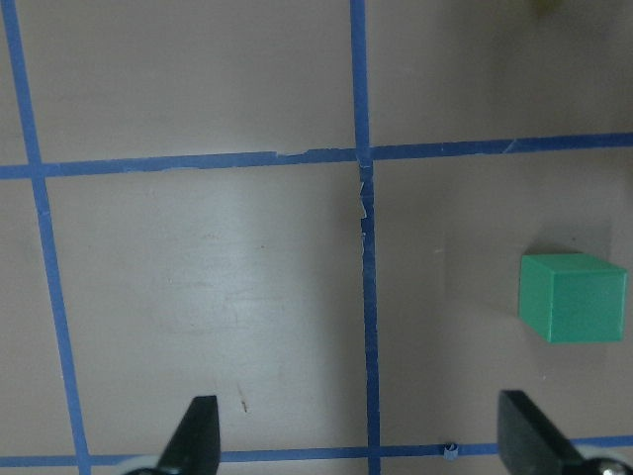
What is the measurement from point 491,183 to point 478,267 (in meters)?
0.063

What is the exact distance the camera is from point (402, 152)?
328mm

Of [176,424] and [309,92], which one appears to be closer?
[309,92]

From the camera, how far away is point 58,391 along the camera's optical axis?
369mm

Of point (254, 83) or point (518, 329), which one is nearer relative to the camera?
point (254, 83)

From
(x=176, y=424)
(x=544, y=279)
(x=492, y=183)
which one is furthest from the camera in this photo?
(x=176, y=424)

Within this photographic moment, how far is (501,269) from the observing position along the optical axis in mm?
343

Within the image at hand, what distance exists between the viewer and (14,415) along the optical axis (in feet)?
1.227

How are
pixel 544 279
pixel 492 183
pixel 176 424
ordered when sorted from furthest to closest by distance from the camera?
pixel 176 424 → pixel 492 183 → pixel 544 279

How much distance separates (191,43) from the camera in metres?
0.316

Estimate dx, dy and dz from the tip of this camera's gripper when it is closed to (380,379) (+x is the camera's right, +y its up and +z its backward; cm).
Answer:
(3.6, -5.3, -20.2)

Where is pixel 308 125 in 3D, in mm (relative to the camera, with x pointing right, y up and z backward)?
(-8, 81, -326)

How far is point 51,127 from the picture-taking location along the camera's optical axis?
1.079 ft

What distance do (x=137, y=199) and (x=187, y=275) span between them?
6.7 cm

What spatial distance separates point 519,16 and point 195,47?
0.728 feet

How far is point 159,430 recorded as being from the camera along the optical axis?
0.375 m

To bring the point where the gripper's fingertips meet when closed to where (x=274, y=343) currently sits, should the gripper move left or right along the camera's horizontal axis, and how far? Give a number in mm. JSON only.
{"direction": "left", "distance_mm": 47}

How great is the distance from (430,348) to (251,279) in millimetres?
148

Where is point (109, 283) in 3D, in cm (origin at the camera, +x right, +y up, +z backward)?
(-16.1, -3.4, -35.1)

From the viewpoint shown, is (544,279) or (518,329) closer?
(544,279)

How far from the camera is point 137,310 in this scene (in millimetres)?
355

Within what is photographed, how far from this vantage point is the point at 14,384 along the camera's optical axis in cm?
36.9

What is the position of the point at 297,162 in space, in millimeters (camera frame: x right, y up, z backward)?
(-16, 55, -331)

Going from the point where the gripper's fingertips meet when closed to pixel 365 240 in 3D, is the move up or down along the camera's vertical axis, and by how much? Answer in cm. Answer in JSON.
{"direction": "up", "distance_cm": 5.6}

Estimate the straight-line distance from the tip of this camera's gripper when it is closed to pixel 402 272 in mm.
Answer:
194

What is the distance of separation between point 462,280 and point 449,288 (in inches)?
0.44

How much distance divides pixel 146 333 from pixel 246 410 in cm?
10.0
